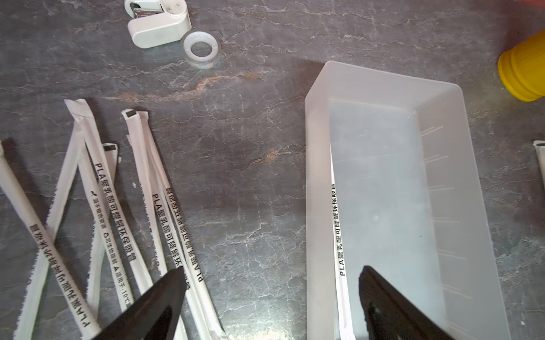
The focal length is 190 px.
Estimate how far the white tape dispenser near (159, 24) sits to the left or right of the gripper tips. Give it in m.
left by 0.119 meters
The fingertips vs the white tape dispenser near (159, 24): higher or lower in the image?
lower
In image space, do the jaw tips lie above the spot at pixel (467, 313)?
yes
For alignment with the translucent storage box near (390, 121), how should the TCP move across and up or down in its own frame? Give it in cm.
right by 16.5 centimeters; up by 2.4 centimeters
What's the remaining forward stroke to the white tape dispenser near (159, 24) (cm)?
18.7 centimeters
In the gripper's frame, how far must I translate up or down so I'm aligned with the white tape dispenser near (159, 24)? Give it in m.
up by 0.126 meters
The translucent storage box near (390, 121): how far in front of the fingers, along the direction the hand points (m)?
0.198 meters
